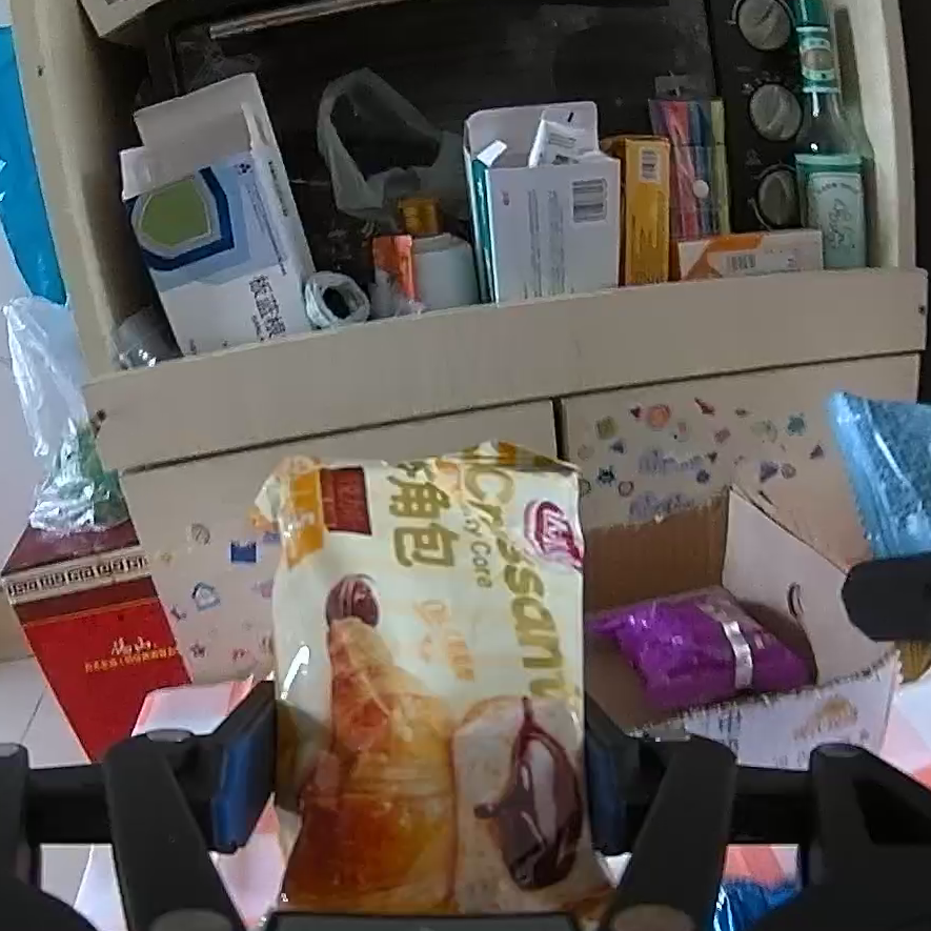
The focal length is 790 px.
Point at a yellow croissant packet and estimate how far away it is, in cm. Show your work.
Location: (427, 682)
Edge pixels: (276, 692), (583, 674)
Span in the image = √((583 − 276)² + (692 − 674)²) = 308 px
True span ≈ 5.0 cm
Distance from the camera = focal length × true span ÷ span in the image = 790 × 5.0 ÷ 308 = 12.8 cm
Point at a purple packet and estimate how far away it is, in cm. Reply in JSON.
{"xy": [693, 650], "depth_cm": 37.5}
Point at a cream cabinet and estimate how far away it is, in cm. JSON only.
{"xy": [504, 356], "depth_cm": 43.0}
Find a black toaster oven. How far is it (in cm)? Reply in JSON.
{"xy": [432, 51], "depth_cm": 43.6}
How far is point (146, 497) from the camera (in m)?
0.45
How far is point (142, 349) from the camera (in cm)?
44.0
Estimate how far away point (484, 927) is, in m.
0.06
